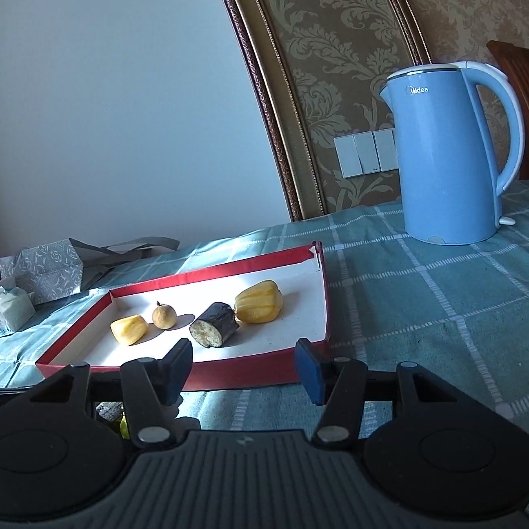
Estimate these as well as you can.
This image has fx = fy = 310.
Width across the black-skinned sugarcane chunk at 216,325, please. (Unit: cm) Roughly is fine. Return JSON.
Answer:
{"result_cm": 3}
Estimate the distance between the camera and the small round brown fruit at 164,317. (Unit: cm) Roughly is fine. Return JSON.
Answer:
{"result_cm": 33}
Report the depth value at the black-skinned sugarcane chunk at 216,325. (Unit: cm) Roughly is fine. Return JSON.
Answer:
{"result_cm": 27}
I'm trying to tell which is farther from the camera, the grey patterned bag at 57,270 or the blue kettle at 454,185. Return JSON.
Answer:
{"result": "grey patterned bag"}
